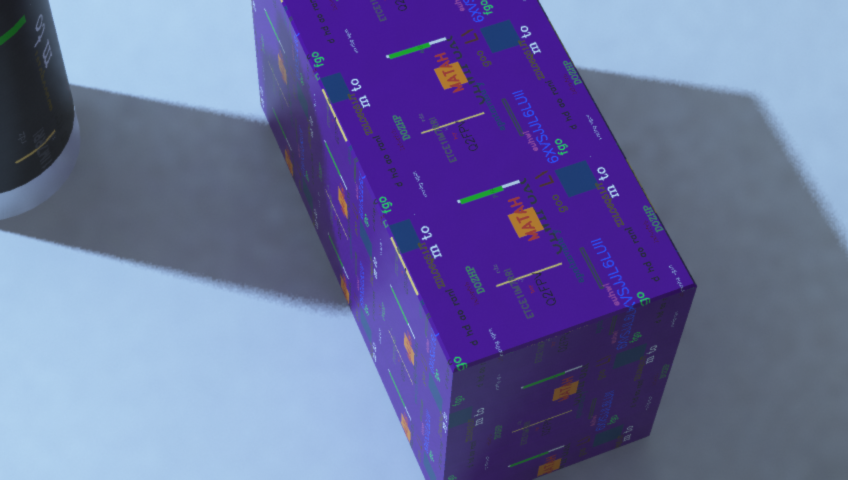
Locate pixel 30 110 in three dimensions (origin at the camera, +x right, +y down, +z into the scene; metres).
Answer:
(-0.121, -0.040, 0.549)

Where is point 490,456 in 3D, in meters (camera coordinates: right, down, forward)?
(0.019, 0.062, 0.511)

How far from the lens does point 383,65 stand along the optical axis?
19.78 inches

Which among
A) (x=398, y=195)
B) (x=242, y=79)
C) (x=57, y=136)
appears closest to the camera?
(x=398, y=195)

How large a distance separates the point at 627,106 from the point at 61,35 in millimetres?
199

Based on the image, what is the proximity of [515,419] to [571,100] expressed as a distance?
0.090 meters

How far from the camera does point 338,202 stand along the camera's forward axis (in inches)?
20.83

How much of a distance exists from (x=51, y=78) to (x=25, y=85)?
0.050 feet

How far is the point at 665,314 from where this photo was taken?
0.476 meters

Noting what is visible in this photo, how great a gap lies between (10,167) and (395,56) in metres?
0.139

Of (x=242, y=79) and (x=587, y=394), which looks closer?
(x=587, y=394)

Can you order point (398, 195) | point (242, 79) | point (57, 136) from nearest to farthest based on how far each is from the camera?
point (398, 195), point (57, 136), point (242, 79)

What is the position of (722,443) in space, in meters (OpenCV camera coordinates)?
(0.092, 0.063, 0.549)

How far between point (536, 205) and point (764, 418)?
0.408 ft

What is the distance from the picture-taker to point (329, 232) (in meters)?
0.560

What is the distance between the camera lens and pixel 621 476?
543 millimetres

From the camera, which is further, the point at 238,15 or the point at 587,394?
the point at 238,15

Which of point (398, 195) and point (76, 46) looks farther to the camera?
point (76, 46)

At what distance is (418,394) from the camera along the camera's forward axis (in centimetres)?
50.6

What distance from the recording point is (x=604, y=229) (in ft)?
1.562

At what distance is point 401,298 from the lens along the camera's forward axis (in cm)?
48.6

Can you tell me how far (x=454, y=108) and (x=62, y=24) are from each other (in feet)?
0.630

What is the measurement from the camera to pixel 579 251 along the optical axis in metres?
0.472
